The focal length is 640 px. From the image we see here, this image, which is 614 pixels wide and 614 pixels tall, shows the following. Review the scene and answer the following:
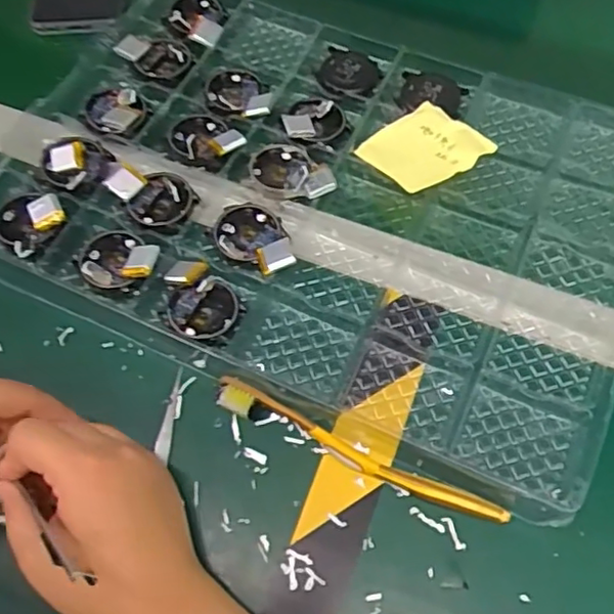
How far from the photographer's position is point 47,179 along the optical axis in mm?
454

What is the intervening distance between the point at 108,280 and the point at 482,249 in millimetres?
251

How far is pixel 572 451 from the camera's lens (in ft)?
1.22

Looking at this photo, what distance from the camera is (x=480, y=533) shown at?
362 mm

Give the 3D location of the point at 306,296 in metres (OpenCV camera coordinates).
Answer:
(0.000, -0.007, 0.419)

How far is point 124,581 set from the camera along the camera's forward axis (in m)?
0.29

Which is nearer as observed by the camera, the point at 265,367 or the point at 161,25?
the point at 265,367

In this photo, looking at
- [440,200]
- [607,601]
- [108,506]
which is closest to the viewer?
[108,506]

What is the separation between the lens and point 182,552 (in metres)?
0.31

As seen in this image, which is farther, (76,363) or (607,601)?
(76,363)

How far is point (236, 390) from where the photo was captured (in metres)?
0.38

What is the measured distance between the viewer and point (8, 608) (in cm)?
34.2

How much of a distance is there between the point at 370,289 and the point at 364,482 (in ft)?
0.41

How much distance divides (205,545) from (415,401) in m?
0.15

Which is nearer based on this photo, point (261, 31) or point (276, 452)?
point (276, 452)

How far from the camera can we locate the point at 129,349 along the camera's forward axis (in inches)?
16.07

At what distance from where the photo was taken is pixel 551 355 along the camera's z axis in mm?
402

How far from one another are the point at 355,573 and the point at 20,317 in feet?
0.85

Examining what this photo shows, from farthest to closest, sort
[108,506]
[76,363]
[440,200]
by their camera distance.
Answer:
[440,200]
[76,363]
[108,506]

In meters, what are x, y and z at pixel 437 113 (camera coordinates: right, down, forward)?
(0.096, -0.143, 0.476)

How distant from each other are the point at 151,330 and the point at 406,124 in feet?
0.78

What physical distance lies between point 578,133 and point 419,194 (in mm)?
136

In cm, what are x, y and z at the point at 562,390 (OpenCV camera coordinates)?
(15.5, 5.1, 39.0)
